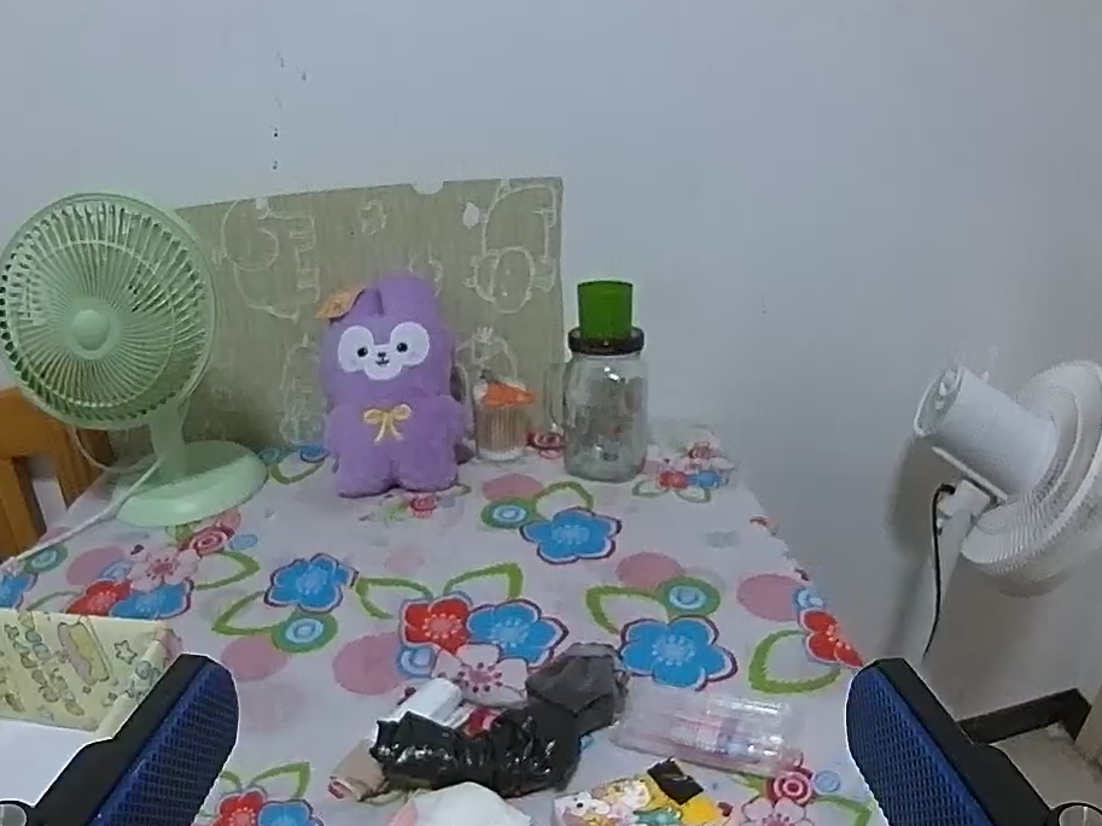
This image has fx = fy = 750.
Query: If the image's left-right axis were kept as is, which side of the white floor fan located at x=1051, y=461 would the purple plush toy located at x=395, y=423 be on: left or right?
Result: left
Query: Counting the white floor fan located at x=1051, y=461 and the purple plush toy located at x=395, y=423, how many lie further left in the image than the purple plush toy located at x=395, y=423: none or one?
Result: none
